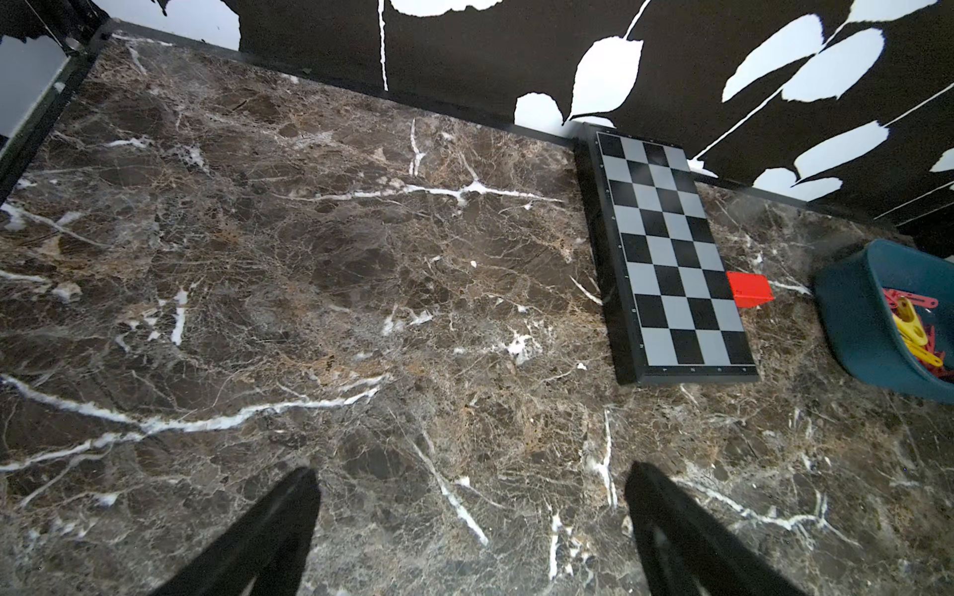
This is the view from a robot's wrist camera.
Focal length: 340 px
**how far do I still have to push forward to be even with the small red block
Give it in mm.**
approximately 270 millimeters

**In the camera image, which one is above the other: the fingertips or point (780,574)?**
the fingertips

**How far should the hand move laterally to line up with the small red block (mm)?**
right by 313 millimeters

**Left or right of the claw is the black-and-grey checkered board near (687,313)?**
right

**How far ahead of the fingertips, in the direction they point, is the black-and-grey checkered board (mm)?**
approximately 223 millimeters

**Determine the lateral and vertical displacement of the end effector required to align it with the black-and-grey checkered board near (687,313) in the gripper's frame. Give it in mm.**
right by 217 millimeters and down by 81 millimeters

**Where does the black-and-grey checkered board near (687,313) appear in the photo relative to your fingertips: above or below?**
above

